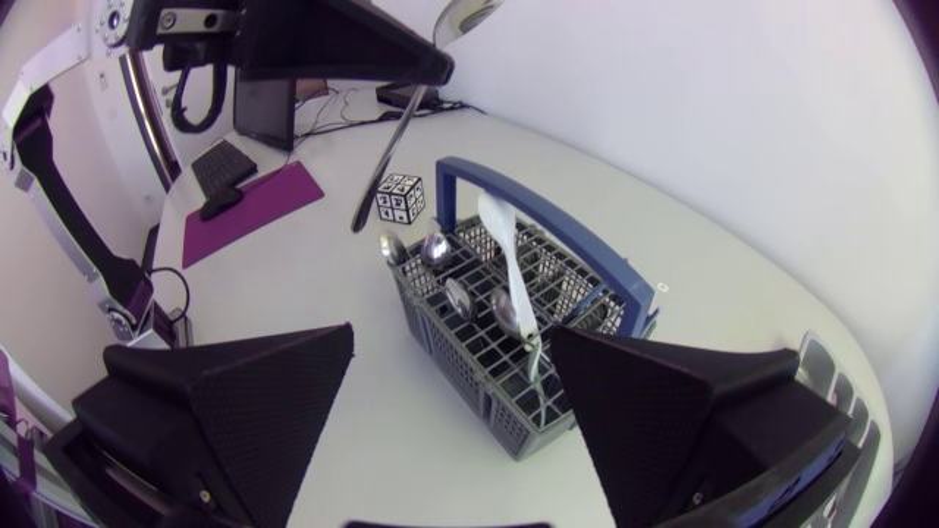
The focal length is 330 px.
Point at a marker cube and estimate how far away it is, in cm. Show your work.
Pixel: (399, 198)
Opposite edges: (399, 173), (399, 223)
Span in pixels = 223 - 173 = 50 px
Physical span ≈ 8.6 cm
Distance from the camera = focal length · physical span / span in pixels = 330 · 8.6 / 50 = 56.8 cm
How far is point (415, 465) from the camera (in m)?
0.28
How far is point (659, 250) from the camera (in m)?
0.48
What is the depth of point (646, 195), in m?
0.60
